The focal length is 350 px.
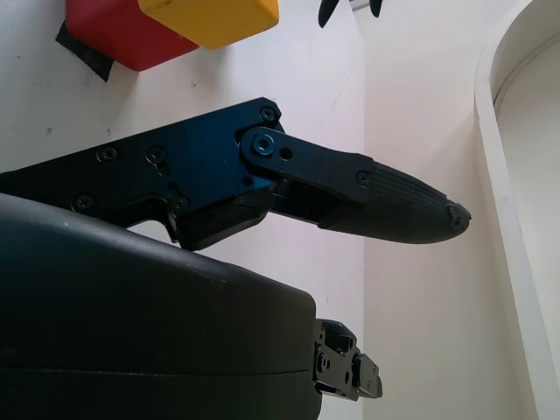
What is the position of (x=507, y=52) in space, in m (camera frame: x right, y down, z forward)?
(0.573, -0.414, 0.888)

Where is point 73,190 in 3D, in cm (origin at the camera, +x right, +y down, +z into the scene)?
(-4.6, -0.4, 7.4)

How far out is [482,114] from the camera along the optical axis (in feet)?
2.35

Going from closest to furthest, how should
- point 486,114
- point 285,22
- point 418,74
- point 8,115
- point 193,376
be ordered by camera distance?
1. point 193,376
2. point 8,115
3. point 285,22
4. point 486,114
5. point 418,74

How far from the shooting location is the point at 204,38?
7.12 inches

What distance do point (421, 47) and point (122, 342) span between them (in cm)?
113.6

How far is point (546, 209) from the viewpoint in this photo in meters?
0.75

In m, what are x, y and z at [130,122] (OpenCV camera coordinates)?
(-0.095, -0.054, 0.207)

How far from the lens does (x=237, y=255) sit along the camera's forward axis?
0.30 metres

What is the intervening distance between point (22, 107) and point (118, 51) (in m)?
0.06

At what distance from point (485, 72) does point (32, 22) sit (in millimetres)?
839

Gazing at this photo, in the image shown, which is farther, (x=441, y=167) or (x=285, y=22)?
(x=441, y=167)

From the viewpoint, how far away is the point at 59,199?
0.237ft

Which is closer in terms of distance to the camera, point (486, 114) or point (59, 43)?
point (59, 43)

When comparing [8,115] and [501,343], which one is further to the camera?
[501,343]

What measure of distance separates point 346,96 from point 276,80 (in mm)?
287

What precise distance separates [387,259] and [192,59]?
0.65 m

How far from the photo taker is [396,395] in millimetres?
680

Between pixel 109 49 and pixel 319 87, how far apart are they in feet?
1.23

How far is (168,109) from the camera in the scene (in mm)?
236

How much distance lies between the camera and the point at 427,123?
0.89 meters

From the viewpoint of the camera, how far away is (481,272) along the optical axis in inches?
28.11

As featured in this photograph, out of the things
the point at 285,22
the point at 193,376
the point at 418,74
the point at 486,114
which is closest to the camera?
the point at 193,376
